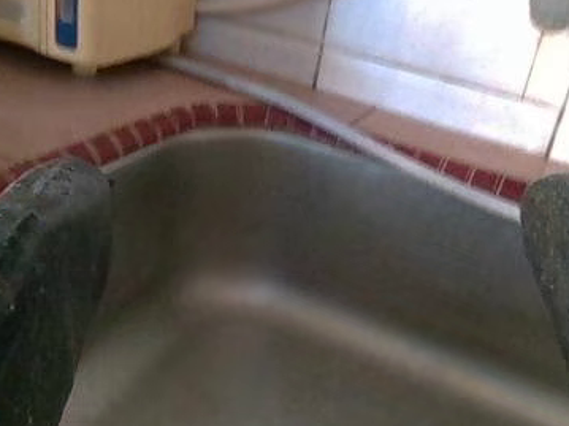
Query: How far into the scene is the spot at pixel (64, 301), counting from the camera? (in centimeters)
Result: 7.7 cm, roughly.
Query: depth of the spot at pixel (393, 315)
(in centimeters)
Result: Around 45.5 cm.
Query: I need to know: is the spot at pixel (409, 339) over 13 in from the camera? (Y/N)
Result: Y
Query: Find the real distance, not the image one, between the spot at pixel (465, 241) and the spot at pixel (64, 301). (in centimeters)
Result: About 36.2 cm apart.
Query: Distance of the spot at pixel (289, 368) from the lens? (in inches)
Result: 17.5 in from the camera.
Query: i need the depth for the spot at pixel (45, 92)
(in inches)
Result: Roughly 16.4 in from the viewpoint.
